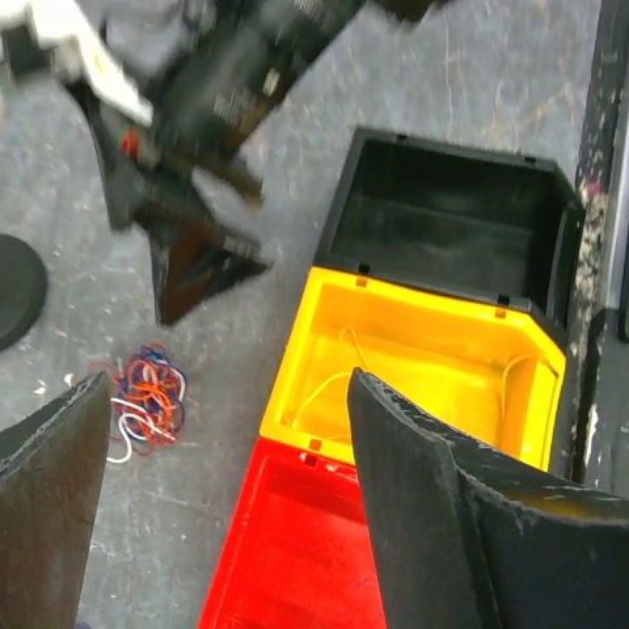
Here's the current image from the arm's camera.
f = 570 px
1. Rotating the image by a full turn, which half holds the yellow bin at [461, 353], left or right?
right
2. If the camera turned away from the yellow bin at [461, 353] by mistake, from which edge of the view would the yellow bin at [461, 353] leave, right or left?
right
